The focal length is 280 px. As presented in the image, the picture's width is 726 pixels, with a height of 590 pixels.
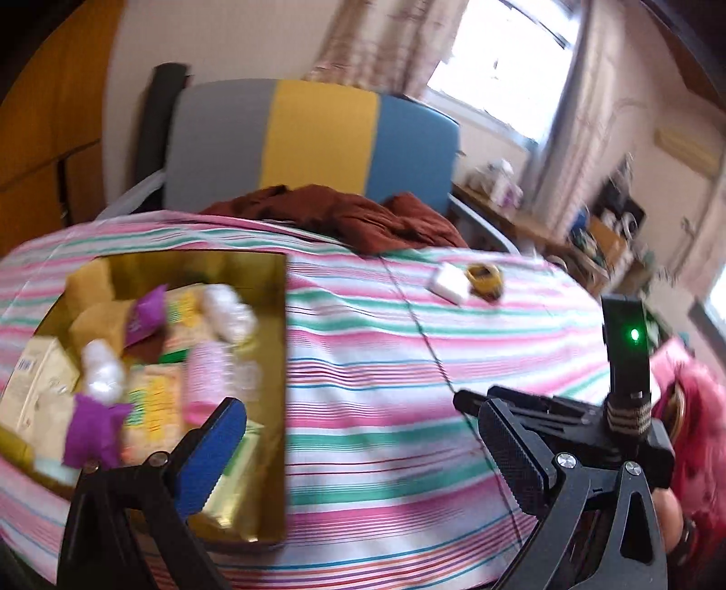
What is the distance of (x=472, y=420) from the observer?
24.1 centimetres

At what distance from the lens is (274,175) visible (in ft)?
2.784

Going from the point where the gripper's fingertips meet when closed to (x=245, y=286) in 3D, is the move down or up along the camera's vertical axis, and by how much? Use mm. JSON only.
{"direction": "up", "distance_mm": 71}

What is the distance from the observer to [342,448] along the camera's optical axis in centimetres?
20.0

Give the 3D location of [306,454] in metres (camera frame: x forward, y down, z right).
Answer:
(0.187, 0.103, -0.041)

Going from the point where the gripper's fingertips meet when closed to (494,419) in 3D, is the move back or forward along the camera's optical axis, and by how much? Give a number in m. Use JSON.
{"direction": "back", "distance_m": 0.037}

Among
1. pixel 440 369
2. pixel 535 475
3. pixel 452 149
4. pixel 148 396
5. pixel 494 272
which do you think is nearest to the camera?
pixel 535 475

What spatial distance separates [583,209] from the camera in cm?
149.5

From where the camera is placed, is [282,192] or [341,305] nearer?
[341,305]

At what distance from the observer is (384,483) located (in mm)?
182

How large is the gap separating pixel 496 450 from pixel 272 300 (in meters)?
0.284

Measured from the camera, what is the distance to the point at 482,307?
427mm

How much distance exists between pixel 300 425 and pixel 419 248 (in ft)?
1.267

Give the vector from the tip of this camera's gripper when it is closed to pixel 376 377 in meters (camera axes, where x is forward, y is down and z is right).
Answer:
(0.132, 0.024, 0.015)

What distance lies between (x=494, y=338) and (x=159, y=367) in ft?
1.321

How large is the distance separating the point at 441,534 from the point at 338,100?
1127 millimetres

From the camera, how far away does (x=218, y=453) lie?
7.9 cm

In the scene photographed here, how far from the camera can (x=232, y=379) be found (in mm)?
188

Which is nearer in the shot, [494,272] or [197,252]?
[197,252]

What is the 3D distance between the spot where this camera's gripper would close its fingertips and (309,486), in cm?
10.0

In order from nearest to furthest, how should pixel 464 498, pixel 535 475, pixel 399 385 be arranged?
pixel 535 475
pixel 464 498
pixel 399 385

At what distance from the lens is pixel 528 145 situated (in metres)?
1.285

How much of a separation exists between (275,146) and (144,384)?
905 millimetres

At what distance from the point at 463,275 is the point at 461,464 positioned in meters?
0.337

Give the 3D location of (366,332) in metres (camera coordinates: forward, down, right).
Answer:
(0.303, 0.017, 0.006)

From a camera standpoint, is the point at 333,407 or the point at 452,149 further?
the point at 452,149

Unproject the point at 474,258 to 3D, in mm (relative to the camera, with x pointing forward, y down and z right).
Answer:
(555, -124, 243)
